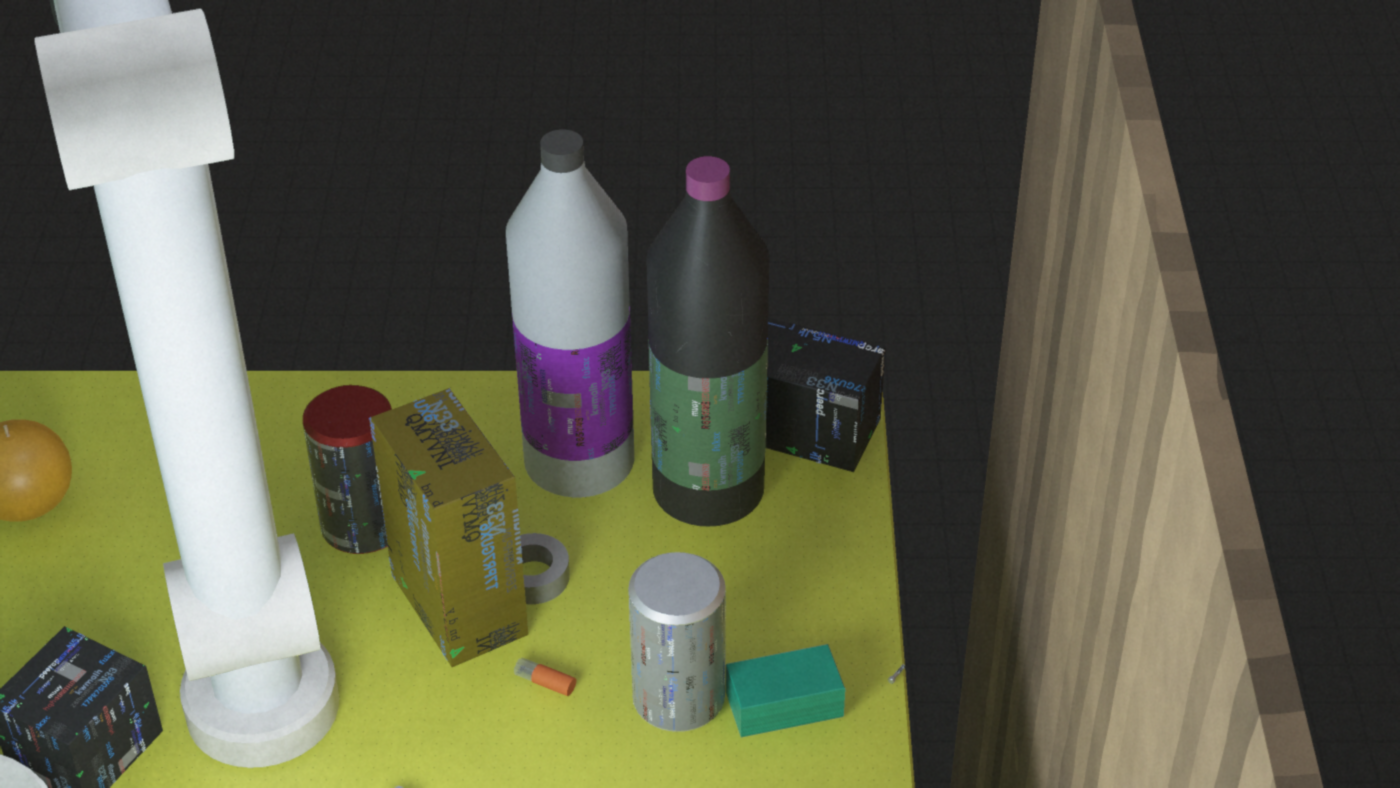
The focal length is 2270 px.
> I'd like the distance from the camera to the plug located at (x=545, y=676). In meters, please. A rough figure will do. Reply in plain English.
Roughly 1.6 m from the viewpoint.
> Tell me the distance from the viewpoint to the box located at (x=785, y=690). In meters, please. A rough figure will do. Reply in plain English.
I'd say 1.6 m.
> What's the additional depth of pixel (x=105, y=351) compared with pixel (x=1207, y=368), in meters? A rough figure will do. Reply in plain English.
1.9 m, approximately.
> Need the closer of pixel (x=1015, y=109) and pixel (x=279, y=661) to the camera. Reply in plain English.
Pixel (x=279, y=661) is closest.
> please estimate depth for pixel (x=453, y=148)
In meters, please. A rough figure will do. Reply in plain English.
3.4 m.
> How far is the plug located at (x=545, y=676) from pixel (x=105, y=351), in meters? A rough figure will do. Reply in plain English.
approx 1.6 m
